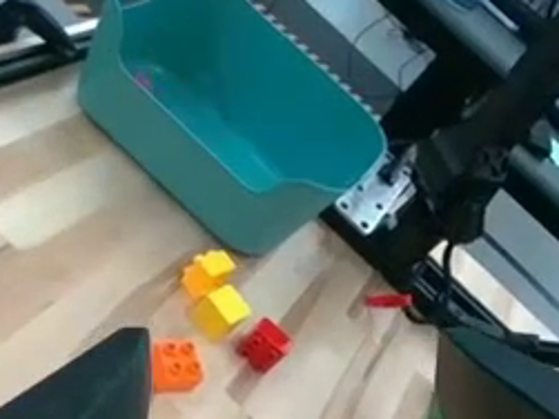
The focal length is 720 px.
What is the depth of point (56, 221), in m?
0.57
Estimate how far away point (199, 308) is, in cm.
57.9
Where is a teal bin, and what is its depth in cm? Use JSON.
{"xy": [208, 96], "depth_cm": 78.1}
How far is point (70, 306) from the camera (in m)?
0.52
